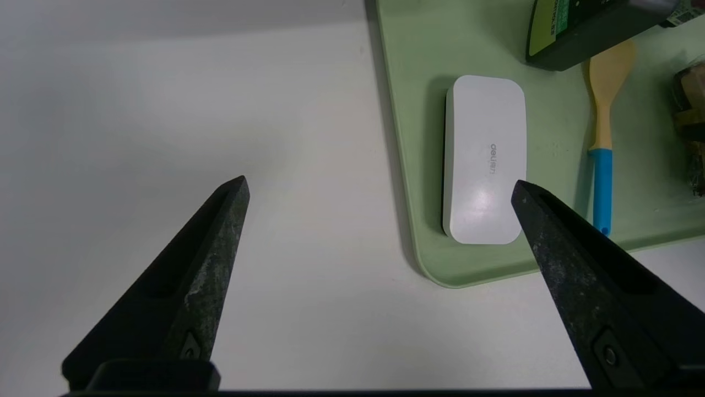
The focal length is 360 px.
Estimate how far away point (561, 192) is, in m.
0.309
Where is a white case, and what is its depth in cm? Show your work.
Location: (484, 159)
Edge pixels: (482, 244), (487, 77)
Size in the image = √((487 - 482)² + (244 - 77)²) = 167 px
Physical size ≈ 12.9 cm
Distance = focal length × physical size / size in the image = 360 × 12.9 / 167 = 27.8 cm
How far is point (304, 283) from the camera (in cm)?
27.6
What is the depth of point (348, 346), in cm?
28.0
